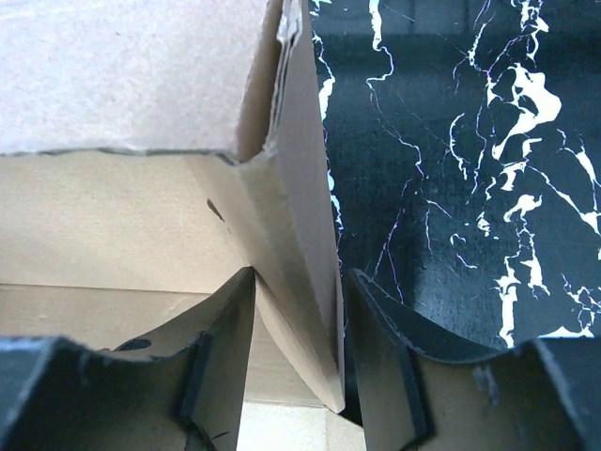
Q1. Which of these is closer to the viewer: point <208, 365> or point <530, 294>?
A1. point <208, 365>

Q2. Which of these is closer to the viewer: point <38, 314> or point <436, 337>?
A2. point <436, 337>

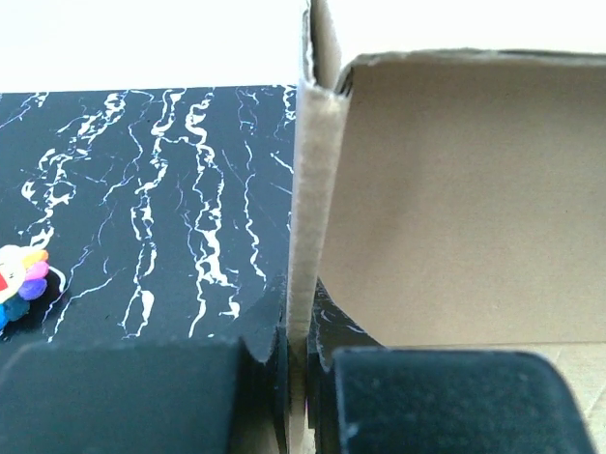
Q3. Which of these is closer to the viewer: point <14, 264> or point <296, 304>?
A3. point <296, 304>

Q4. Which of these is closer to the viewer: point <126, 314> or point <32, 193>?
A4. point <126, 314>

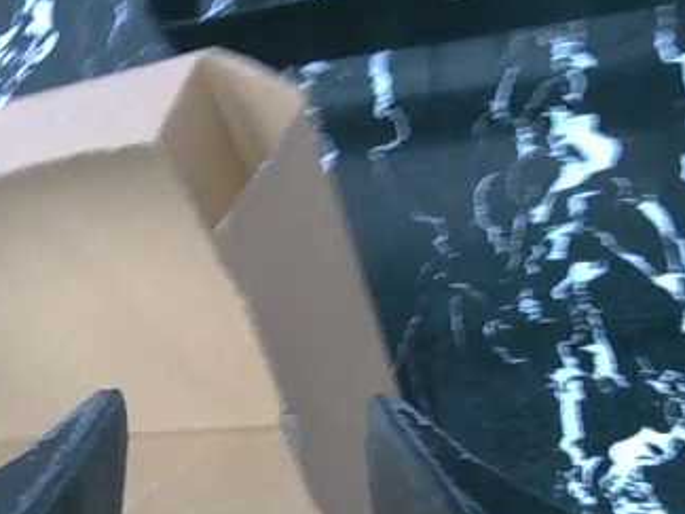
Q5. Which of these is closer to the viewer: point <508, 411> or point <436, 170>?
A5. point <508, 411>

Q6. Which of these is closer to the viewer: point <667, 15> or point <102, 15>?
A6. point <667, 15>

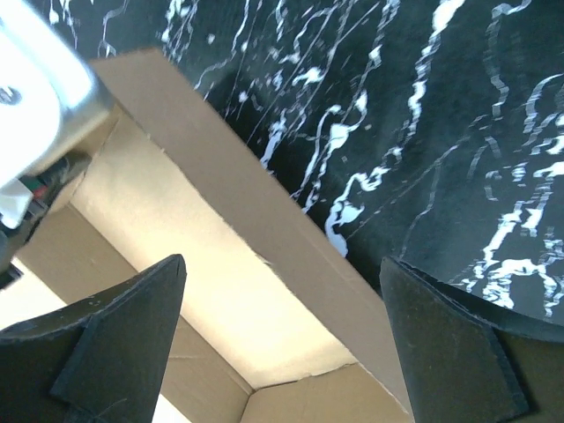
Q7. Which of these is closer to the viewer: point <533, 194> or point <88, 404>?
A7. point <88, 404>

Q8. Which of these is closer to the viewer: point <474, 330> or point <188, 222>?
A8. point <474, 330>

